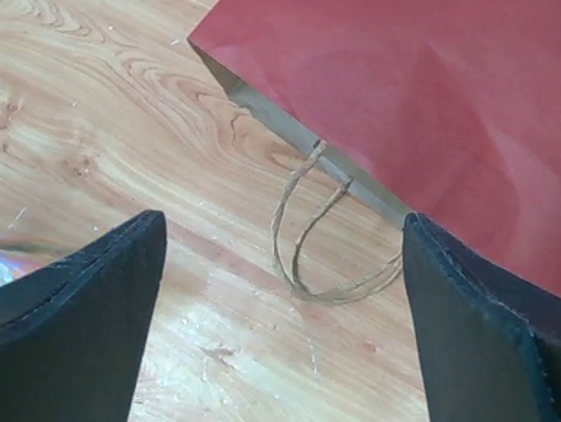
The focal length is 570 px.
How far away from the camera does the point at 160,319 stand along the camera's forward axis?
1.467ft

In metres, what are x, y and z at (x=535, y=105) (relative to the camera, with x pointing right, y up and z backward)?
(0.145, 0.060, -0.309)

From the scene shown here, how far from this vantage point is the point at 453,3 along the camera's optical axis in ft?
1.06

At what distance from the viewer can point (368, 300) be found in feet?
1.40

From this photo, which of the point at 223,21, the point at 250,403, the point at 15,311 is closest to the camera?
the point at 15,311

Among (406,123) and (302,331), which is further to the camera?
(302,331)

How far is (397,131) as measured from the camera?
1.047 feet

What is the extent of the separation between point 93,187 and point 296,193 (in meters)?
0.17

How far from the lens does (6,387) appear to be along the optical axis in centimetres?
7.5

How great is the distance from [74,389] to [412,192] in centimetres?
24.7

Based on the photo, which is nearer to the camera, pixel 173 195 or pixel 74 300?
pixel 74 300

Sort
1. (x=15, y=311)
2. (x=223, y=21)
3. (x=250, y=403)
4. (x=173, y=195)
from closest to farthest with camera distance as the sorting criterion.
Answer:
(x=15, y=311)
(x=223, y=21)
(x=250, y=403)
(x=173, y=195)

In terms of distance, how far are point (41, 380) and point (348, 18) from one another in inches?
11.84

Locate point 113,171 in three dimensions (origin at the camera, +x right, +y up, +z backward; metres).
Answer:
(-0.139, 0.033, -0.477)

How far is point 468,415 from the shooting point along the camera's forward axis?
9.2cm

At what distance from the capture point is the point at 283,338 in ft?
1.41

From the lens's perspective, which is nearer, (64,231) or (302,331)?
(302,331)

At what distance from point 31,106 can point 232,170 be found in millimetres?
195

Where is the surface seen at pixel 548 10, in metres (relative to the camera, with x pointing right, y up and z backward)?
(0.157, 0.116, -0.311)

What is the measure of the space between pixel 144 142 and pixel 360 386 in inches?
10.20

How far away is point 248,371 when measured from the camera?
1.411 ft

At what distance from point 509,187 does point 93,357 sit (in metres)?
0.26

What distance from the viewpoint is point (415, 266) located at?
5.24 inches
